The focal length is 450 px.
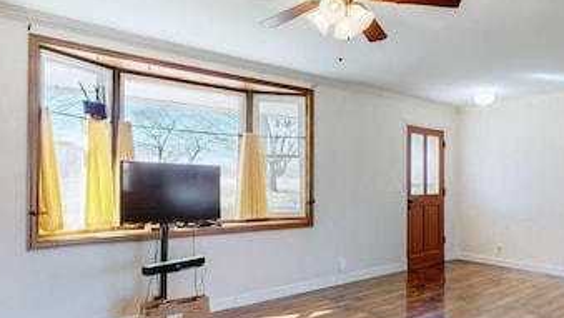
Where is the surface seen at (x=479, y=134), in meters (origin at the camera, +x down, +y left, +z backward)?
(-0.40, -3.09, -6.50)

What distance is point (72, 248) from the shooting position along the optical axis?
3.85 metres

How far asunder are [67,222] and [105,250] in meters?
0.36

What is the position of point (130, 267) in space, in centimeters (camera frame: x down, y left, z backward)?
(93, 123, -409)

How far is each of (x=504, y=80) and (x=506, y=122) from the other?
1405 millimetres

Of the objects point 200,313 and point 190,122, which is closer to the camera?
point 200,313

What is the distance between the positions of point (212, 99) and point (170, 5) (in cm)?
143

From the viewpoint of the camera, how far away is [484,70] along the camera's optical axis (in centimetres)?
455

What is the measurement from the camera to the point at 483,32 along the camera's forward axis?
11.2 ft

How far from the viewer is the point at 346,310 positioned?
4.21 m

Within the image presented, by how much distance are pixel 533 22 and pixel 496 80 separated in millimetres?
1953

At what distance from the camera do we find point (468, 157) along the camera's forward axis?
6673 millimetres

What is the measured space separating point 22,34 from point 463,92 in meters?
4.66

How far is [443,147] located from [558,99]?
1801mm

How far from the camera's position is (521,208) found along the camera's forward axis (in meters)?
5.82

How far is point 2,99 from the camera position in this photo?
12.1 ft

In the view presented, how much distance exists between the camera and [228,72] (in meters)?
4.68

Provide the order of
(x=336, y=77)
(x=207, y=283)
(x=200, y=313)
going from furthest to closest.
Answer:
(x=336, y=77) > (x=207, y=283) > (x=200, y=313)

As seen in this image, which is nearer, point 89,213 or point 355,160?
point 89,213

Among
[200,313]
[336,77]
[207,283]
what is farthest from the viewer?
[336,77]

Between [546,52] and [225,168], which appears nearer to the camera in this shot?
[546,52]

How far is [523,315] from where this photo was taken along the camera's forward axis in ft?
12.2

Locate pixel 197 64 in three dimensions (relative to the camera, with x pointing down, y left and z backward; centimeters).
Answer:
(-88, 74, -450)
